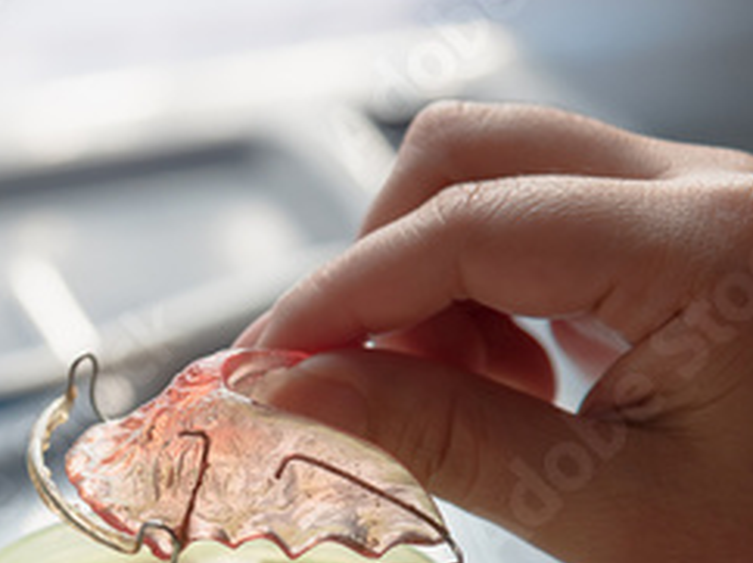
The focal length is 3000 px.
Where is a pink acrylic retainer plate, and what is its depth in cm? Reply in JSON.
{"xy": [231, 474], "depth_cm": 41.3}
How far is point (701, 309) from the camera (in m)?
0.419
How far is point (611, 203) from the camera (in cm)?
42.1
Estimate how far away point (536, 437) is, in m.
0.415
